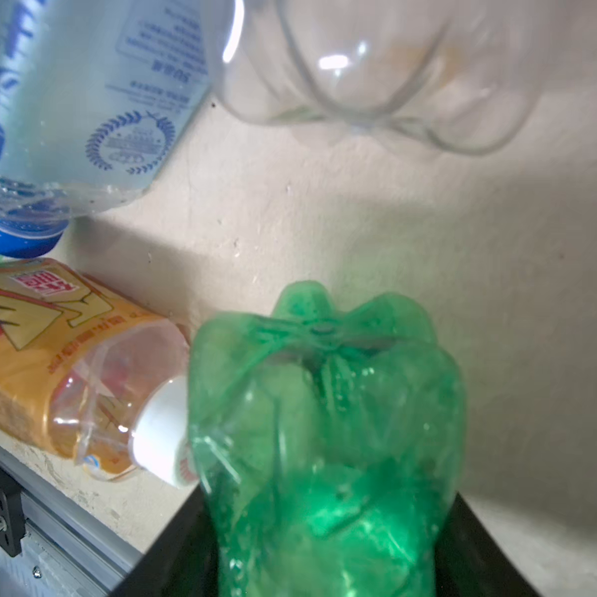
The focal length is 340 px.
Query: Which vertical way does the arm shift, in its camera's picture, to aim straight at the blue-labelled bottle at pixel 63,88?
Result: Up.
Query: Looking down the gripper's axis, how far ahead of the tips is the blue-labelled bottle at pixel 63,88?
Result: 3.9 centimeters.
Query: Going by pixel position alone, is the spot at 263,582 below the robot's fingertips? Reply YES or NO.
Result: YES.
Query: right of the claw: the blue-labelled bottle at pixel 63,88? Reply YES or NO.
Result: NO.
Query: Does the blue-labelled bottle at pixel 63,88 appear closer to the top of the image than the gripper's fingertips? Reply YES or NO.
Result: YES.
